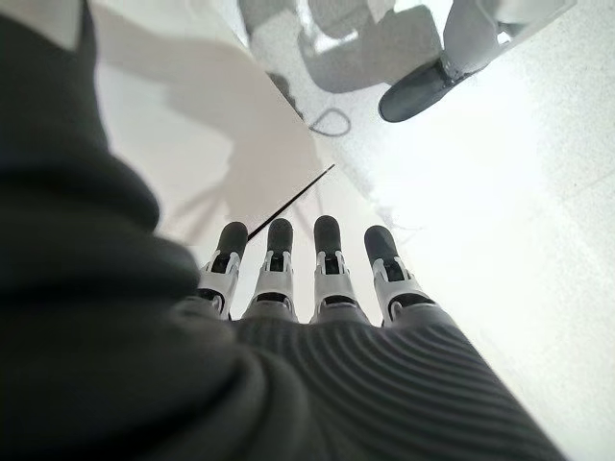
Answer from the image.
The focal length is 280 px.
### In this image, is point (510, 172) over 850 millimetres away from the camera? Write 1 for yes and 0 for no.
0

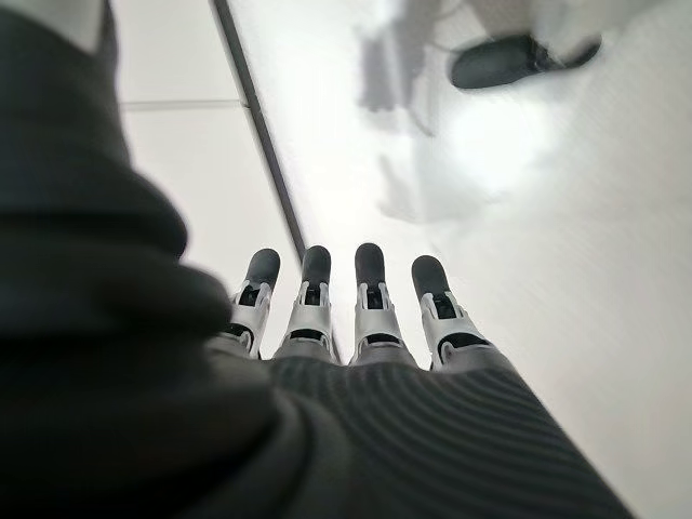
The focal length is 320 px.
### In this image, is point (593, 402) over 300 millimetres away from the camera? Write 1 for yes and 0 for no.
1

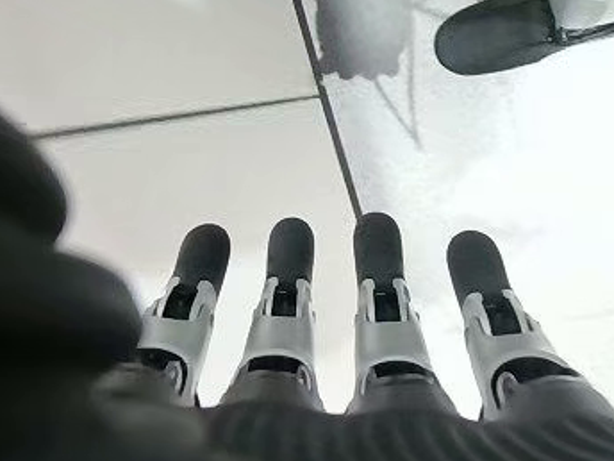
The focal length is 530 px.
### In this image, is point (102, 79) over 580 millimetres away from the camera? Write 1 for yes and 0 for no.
0

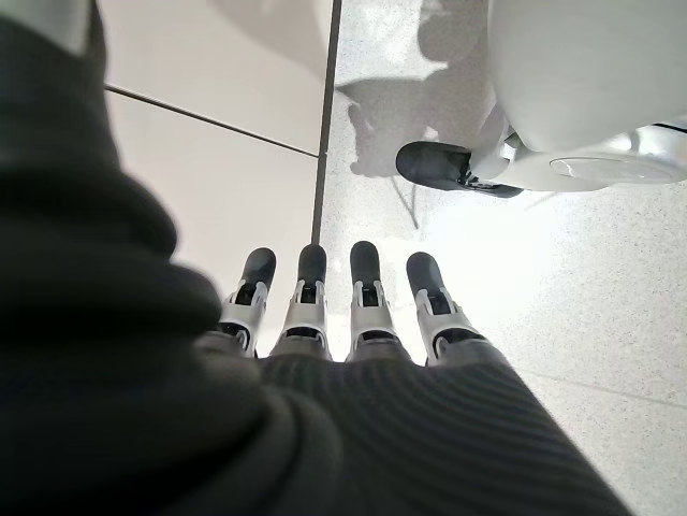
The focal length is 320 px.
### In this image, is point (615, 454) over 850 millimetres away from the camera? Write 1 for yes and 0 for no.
0

